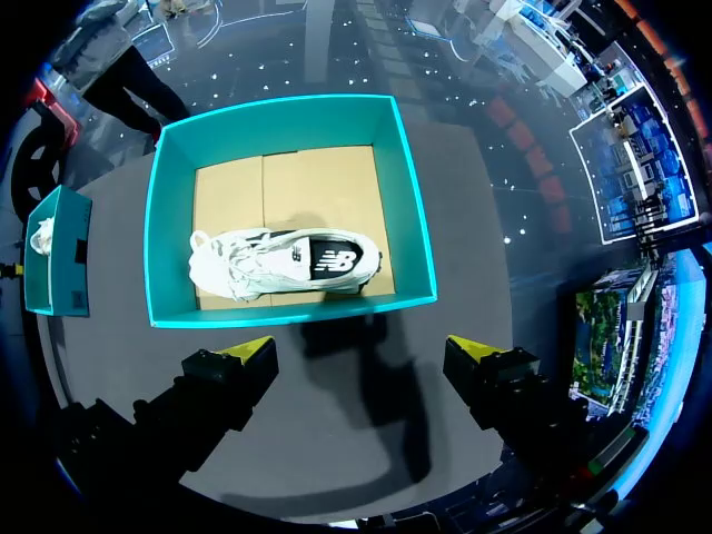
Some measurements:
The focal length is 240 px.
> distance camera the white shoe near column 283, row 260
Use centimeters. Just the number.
28.2
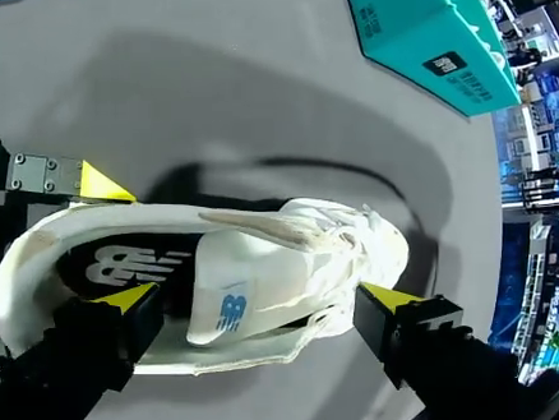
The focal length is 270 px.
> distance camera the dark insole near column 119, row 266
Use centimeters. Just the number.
12.9
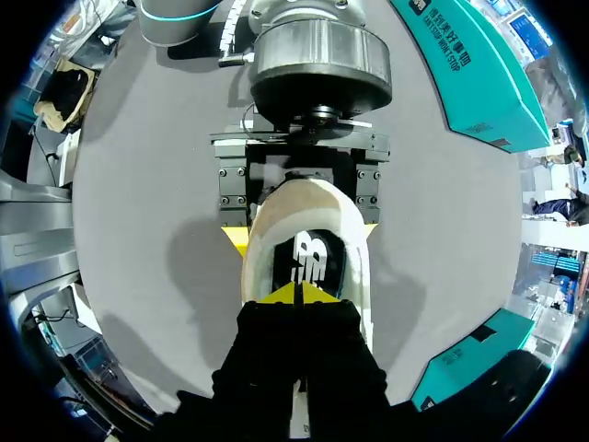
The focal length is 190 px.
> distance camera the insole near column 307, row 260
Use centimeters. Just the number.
15.1
